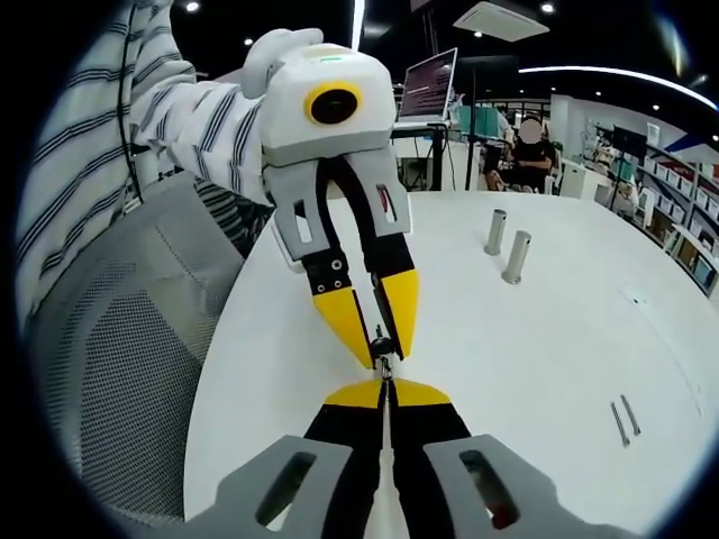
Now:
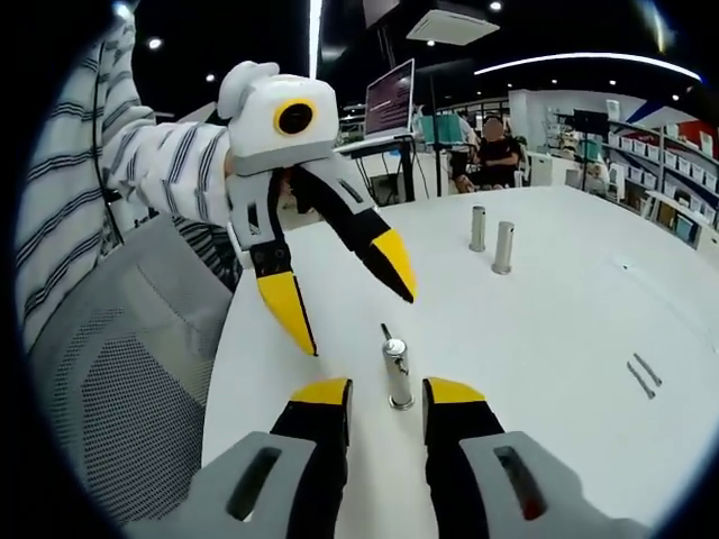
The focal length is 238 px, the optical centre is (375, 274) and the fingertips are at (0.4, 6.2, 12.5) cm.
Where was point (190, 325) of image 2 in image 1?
[199, 284]
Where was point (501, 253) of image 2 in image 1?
[514, 262]
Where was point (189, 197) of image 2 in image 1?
[222, 167]
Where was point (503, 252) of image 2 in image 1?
[516, 261]
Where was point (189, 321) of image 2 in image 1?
[198, 280]
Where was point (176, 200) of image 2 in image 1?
[209, 169]
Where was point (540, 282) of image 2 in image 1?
[548, 299]
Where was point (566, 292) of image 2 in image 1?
[571, 315]
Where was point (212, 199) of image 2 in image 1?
[247, 175]
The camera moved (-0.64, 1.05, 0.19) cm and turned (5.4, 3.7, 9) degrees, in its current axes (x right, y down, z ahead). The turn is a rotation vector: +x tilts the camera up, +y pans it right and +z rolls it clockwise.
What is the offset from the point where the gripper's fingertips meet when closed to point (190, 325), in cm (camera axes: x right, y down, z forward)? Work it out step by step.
Match in image 1: (199, 284)
Lens distortion: too large to triangulate
Estimated depth ≈ 23.2 cm
Right of the camera ≈ -23.7 cm
Down from the camera ≈ 6.5 cm
Offset = (right, down, depth) - fingertips = (-23.7, 6.5, 23.2) - (0.4, 6.2, 12.5) = (-24.1, 0.3, 10.7) cm
Would the fingertips close on that exact spot? no
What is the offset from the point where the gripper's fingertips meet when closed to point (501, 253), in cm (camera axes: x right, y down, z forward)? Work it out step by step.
Match in image 1: (514, 262)
Lens distortion: too large to triangulate
Estimated depth ≈ 26.2 cm
Right of the camera ≈ 15.4 cm
Down from the camera ≈ -2.6 cm
Offset = (right, down, depth) - fingertips = (15.4, -2.6, 26.2) - (0.4, 6.2, 12.5) = (15.0, -8.8, 13.7) cm
Would the fingertips close on that exact spot? no
